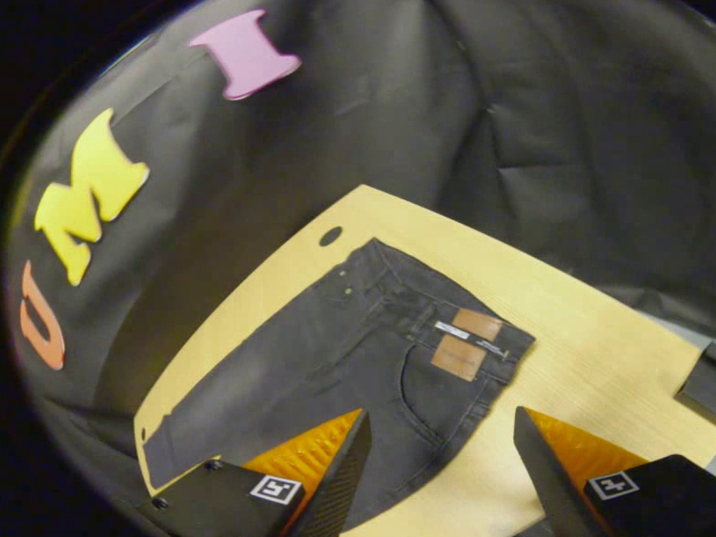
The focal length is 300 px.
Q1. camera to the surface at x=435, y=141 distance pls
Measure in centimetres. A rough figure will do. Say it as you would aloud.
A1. sixty-seven centimetres

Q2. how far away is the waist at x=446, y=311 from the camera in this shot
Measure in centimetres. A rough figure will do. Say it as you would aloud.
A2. twenty-five centimetres

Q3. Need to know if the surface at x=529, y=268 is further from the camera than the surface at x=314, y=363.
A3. no

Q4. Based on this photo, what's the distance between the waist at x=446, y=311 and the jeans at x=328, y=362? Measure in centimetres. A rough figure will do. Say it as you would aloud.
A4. fourteen centimetres

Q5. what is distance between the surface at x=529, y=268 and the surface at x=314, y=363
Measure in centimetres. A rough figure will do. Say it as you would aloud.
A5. twenty-six centimetres

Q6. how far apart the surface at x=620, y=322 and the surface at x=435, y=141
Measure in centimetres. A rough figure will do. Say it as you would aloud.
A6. sixty-six centimetres

